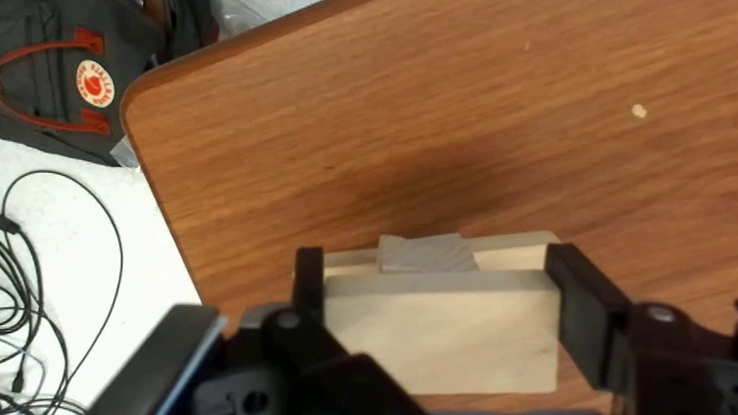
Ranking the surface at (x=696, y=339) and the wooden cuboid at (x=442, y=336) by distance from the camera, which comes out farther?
The wooden cuboid at (x=442, y=336)
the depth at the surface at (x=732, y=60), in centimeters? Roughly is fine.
21 centimeters
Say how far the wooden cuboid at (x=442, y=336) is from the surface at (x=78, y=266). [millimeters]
988 millimeters
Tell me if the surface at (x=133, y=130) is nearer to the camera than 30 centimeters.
Yes
